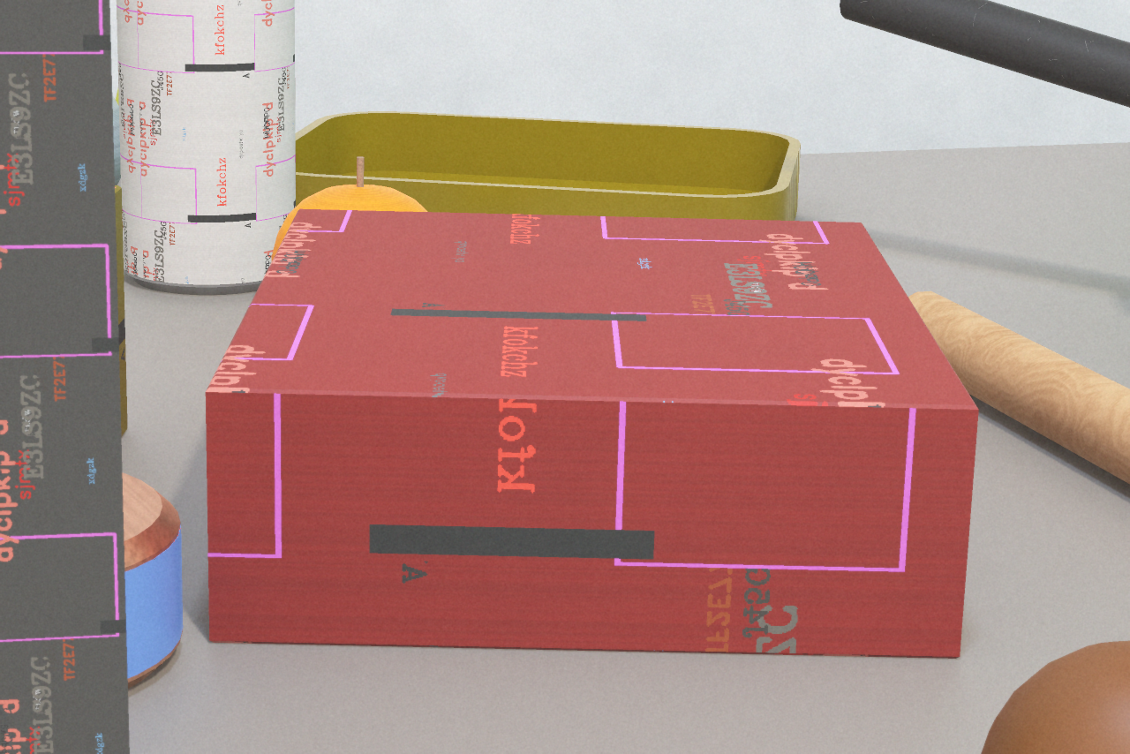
Query: Please tell me the depth of the box at [587, 441] as seen from the camera.
Result: It's about 53.8 centimeters away.
Query: How far does the camera sit from the spot at pixel [681, 627]?
Result: 55.1 centimeters, roughly.
Query: Tell me the distance from the viewpoint to the spot at pixel [857, 356].
Result: I'd say 57.6 centimeters.
Query: Which one is closer to the lens, the spot at pixel [993, 569] or the spot at pixel [70, 395], in this image?
Result: The spot at pixel [70, 395] sits closer.
Query: Find which of the spot at pixel [835, 459] and the spot at pixel [851, 214] lies farther from the camera.
Result: I'd go with the spot at pixel [851, 214].
Query: How far is the spot at pixel [922, 455] from me, looking through this camera?
Result: I'd estimate 54.0 centimeters.
Query: For the log: distance between the box at [587, 441] and the spot at pixel [70, 395]?
Result: 16.6 centimeters
Query: How far is the spot at pixel [993, 569] located from the spot at pixel [681, 627]?
Result: Somewhere around 10.6 centimeters.
